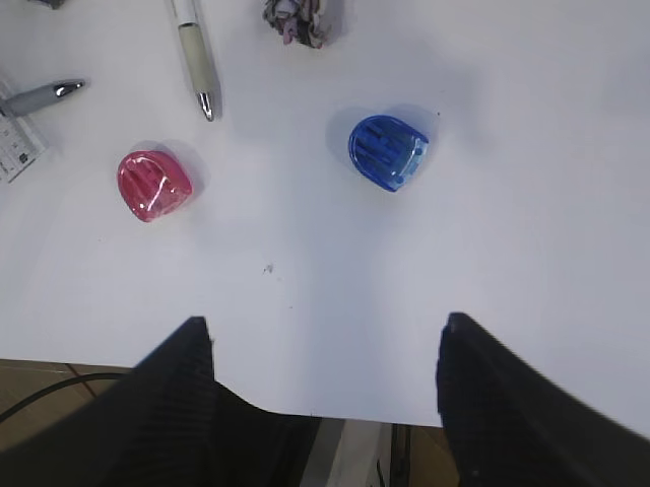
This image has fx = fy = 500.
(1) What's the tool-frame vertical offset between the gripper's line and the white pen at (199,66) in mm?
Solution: up 37 millimetres
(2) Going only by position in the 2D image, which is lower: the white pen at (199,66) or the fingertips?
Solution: the fingertips
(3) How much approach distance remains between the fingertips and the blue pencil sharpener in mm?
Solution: 164 millimetres
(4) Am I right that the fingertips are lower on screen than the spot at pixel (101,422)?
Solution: no
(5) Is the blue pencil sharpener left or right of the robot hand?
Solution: right
